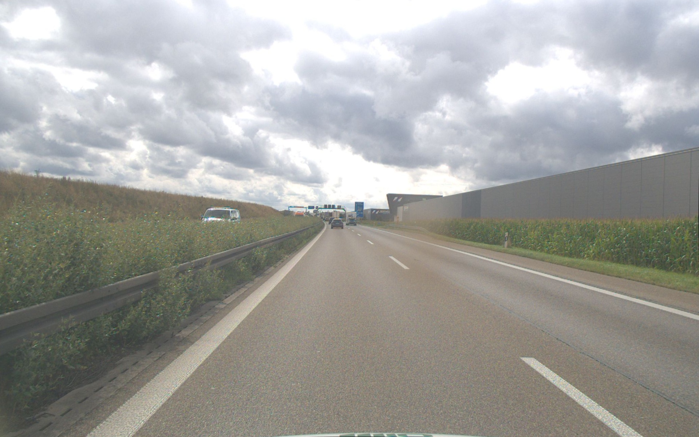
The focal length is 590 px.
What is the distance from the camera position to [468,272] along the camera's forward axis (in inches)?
688

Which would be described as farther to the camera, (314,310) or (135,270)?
(314,310)

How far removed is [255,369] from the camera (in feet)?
20.0

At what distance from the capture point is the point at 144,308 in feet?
22.7

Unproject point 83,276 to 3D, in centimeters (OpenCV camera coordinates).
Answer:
(-257, 55, 556)

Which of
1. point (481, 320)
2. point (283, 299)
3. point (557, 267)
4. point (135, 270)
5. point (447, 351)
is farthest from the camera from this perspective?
point (557, 267)

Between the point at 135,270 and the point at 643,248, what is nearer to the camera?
the point at 135,270

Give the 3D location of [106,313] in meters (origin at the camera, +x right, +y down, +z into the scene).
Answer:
(-2.65, 1.00, 6.26)

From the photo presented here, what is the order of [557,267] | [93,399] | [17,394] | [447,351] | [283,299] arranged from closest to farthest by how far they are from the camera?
1. [17,394]
2. [93,399]
3. [447,351]
4. [283,299]
5. [557,267]

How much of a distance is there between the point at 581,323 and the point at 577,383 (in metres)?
3.35

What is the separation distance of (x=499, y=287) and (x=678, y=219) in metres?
16.5

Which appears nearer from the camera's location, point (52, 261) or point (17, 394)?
point (17, 394)

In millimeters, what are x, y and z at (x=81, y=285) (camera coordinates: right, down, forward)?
(-2630, 643, 5634)

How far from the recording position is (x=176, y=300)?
765 centimetres

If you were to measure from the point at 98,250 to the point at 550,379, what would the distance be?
4677 mm

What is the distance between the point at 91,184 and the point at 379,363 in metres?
66.0

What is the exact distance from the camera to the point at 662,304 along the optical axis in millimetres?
11227

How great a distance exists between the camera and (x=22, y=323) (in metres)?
4.55

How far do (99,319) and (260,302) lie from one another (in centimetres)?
492

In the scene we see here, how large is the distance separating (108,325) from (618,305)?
29.8 feet

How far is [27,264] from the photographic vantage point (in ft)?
16.1

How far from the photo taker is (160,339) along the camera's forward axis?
750 cm

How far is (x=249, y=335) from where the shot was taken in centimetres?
777
